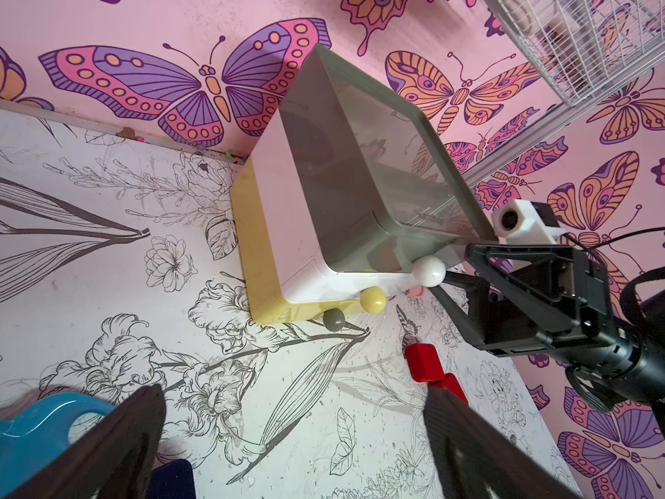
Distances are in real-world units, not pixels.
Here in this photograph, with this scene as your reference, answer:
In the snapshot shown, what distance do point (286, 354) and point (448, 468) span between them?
27.5 cm

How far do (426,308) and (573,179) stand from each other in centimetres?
45.3

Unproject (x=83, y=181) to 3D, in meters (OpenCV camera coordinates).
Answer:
(-0.273, -0.070, 0.273)

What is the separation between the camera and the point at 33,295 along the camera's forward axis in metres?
0.209

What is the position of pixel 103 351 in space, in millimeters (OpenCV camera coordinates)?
(-204, 85, 226)

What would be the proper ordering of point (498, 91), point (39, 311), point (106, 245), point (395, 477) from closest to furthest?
point (39, 311) < point (106, 245) < point (395, 477) < point (498, 91)

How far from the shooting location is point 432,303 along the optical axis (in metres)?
0.612

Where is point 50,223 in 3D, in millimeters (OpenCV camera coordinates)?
(-274, -24, 237)

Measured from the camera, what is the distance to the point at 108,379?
22.0cm

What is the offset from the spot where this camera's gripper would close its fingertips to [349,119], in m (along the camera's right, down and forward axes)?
(0.026, -0.154, 0.148)

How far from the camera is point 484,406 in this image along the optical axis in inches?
22.00

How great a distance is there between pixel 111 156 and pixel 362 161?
303 millimetres

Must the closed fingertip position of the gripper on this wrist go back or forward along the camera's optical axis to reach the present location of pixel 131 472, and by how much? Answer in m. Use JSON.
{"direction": "back", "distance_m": 0.024}

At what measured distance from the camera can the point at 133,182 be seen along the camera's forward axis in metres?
0.309

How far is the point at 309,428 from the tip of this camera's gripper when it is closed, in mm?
266

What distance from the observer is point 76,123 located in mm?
308

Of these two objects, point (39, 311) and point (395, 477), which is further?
point (395, 477)

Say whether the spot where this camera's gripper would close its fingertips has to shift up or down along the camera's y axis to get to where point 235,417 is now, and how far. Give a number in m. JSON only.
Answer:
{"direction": "down", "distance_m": 0.109}

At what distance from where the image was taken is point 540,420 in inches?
26.34

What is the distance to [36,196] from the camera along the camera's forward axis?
0.239m

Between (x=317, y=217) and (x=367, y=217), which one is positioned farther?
(x=317, y=217)

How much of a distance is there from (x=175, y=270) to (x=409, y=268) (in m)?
0.257

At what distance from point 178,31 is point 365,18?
23.5 cm

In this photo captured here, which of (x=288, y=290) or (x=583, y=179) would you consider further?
(x=583, y=179)

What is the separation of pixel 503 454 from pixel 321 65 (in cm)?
28.6

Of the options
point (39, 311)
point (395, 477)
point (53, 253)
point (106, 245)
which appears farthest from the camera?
point (395, 477)

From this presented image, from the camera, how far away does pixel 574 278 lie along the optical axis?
0.758ft
